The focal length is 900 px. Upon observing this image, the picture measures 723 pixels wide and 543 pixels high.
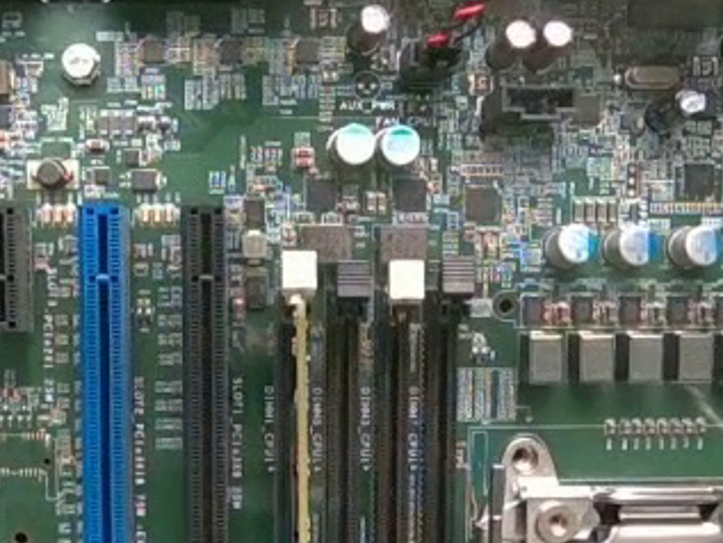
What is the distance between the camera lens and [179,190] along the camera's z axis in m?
0.19

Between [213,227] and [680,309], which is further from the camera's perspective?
[680,309]

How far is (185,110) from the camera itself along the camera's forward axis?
186mm

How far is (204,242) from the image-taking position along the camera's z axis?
179mm

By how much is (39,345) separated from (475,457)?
0.10 meters

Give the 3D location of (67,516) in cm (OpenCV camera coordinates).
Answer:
(-6.2, 5.2, 18.1)

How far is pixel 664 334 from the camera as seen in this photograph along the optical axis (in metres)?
0.20

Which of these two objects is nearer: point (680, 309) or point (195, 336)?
point (195, 336)

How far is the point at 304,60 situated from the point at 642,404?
0.10 meters

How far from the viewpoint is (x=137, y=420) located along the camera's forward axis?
0.18 metres

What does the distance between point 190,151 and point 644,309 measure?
10.2 cm

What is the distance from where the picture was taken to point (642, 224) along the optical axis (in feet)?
0.65

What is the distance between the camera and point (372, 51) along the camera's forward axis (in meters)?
0.19

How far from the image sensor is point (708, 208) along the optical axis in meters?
0.20

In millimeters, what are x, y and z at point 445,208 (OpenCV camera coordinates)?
(17, -13, 194)

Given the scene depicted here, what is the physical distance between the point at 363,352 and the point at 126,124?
0.224 ft

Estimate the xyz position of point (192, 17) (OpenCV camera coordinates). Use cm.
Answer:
(-3.5, -5.2, 18.7)

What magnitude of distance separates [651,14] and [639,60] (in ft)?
0.03

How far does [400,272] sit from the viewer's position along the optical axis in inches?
6.78

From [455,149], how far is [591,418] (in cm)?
6.4
